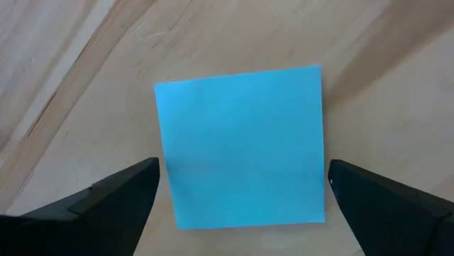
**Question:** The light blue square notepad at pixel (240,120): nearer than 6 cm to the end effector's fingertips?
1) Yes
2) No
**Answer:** 1

